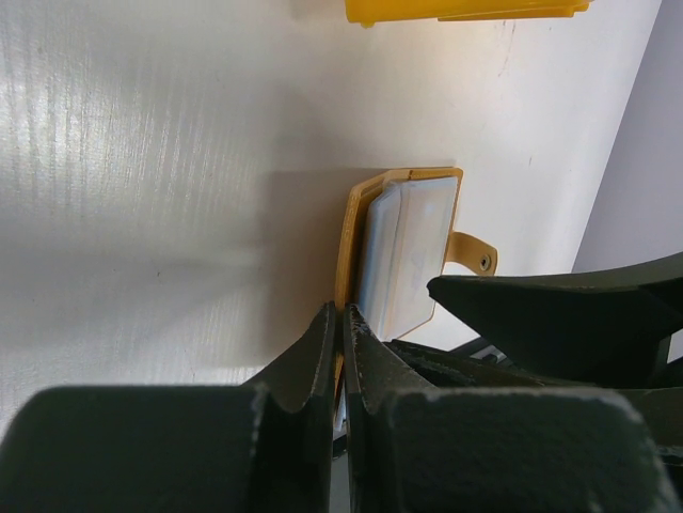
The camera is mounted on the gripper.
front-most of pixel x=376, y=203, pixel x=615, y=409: Pixel x=615, y=409.
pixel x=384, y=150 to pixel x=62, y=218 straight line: 14 cm.
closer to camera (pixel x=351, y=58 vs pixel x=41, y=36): Pixel x=41, y=36.
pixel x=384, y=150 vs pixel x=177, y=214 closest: Pixel x=177, y=214.
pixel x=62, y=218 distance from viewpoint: 10 cm.
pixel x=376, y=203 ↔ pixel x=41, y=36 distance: 13 cm.
